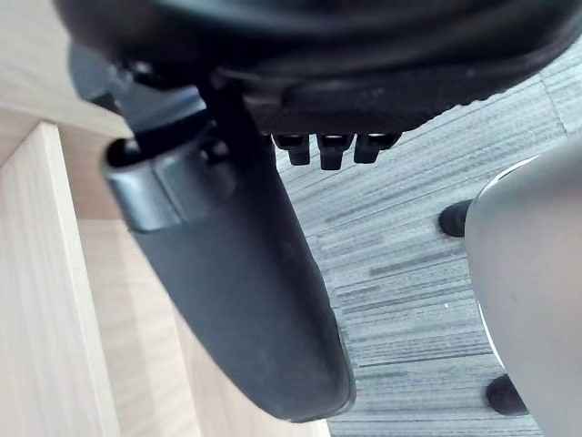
> So how far away from us is the spot at pixel x=434, y=272 in this picture? Use a full sentence.
The depth of the spot at pixel x=434, y=272 is 0.557 m.
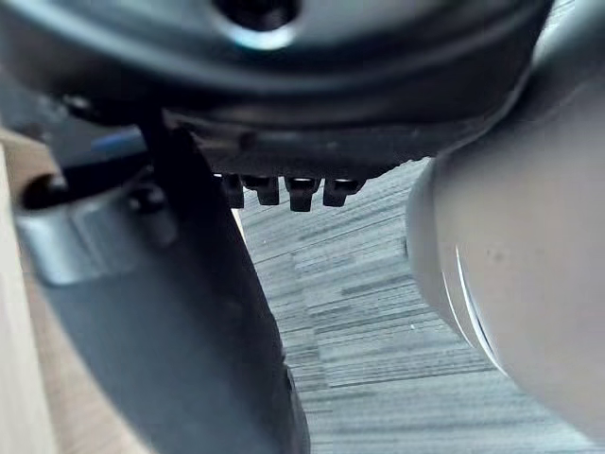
> So how far away from us is the spot at pixel x=416, y=437 in this picture? Use a full sentence.
The depth of the spot at pixel x=416, y=437 is 0.573 m.
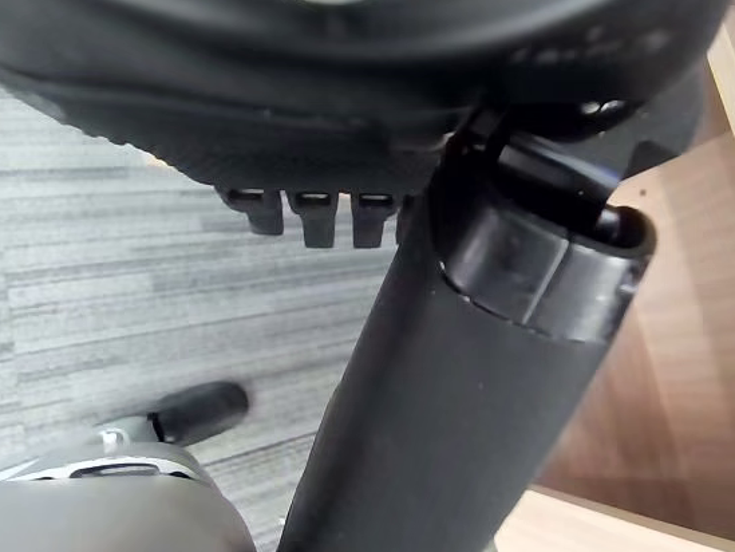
> So how far away from us is the spot at pixel x=228, y=115 in this picture? Use a full sentence.
The depth of the spot at pixel x=228, y=115 is 0.053 m.
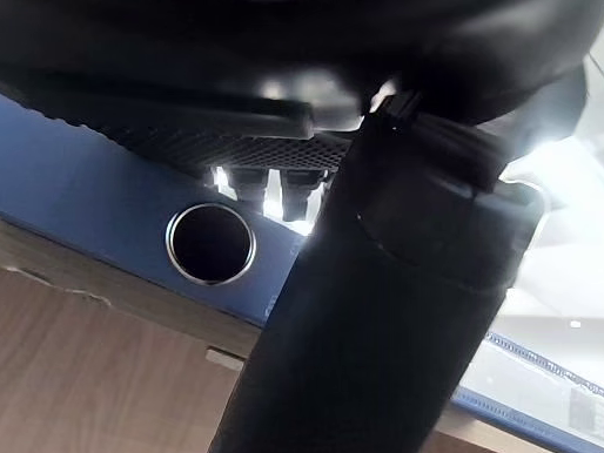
> So how far away from us is the spot at pixel x=139, y=398 in this picture? Use a full sentence.
The depth of the spot at pixel x=139, y=398 is 0.275 m.
